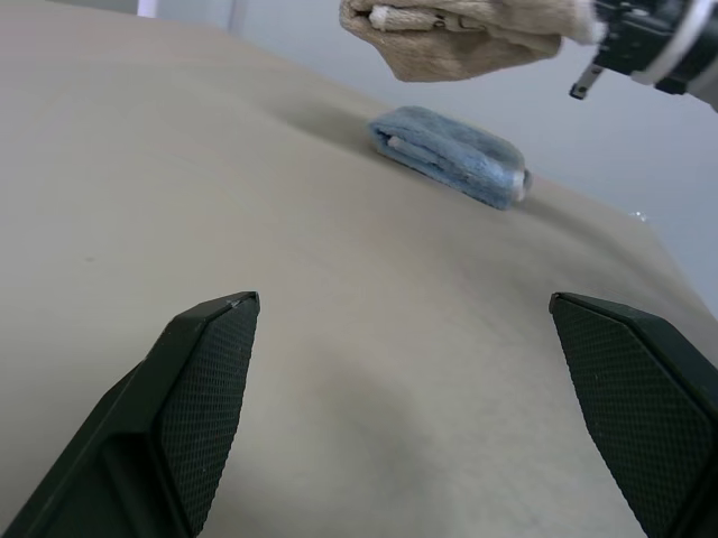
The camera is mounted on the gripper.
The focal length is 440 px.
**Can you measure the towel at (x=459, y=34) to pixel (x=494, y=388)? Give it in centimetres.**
approximately 22.7 cm

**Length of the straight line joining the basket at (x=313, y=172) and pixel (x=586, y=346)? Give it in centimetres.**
not visible

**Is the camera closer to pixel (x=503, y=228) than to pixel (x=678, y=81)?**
no

